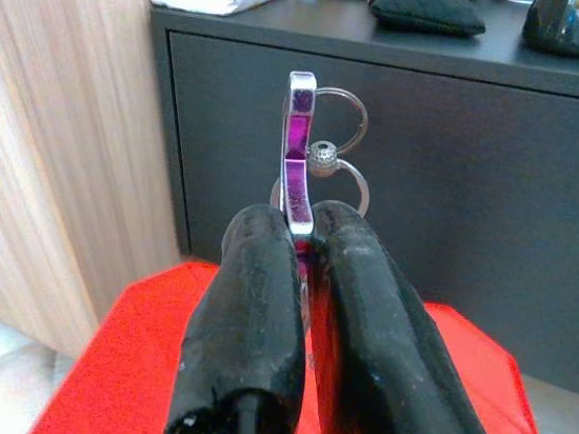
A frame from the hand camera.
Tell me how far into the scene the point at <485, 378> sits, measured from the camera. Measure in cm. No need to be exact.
Depth: 27 centimetres.
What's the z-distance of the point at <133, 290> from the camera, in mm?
It's 309 millimetres away.
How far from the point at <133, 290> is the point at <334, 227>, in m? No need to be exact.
I'd say 0.26 metres.
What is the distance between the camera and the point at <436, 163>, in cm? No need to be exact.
The point at <436, 163> sits about 43 centimetres away.
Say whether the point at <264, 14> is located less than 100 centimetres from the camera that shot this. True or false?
true
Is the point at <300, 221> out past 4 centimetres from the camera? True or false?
true
